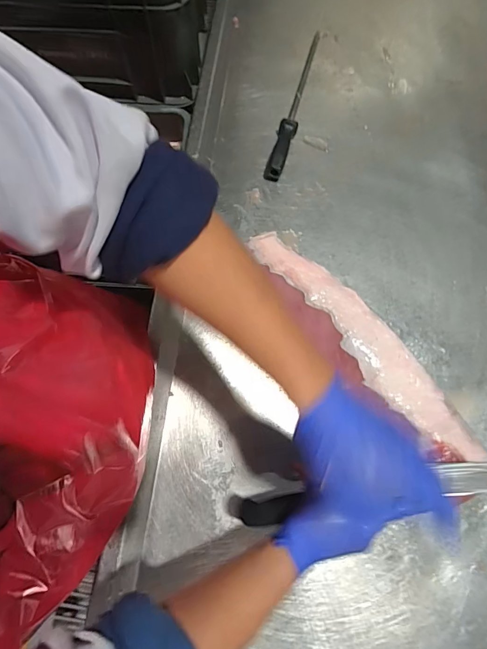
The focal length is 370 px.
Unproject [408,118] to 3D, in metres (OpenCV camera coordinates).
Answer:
(0.330, -0.426, 0.741)

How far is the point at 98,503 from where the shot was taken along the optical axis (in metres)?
0.384

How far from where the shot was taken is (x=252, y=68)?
76.0 cm

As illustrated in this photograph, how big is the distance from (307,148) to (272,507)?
2.042 ft

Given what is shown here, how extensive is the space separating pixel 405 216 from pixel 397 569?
0.552m

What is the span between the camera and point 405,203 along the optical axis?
2.238 feet

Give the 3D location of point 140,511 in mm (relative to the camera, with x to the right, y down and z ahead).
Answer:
(-145, 250, 515)

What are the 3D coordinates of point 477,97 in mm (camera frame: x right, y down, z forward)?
(482, -480, 762)

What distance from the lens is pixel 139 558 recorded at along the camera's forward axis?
1.670ft

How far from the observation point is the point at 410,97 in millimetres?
759

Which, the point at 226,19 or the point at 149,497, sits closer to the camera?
the point at 149,497

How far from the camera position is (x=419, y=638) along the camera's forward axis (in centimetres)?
50.9

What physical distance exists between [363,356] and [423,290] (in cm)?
20.3

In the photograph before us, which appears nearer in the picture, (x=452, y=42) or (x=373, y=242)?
(x=373, y=242)

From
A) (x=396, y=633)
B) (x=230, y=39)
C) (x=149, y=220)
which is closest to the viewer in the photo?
(x=149, y=220)

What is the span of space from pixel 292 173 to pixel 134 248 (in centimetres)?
51.8

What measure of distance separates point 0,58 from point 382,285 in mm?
592

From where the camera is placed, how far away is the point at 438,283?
64.7 centimetres

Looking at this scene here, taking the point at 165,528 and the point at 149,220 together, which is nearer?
the point at 149,220

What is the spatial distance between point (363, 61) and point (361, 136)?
0.720 feet

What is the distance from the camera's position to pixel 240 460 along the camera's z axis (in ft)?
1.796

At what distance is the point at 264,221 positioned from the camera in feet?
2.170

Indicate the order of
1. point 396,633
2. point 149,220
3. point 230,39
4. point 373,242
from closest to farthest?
point 149,220
point 396,633
point 373,242
point 230,39
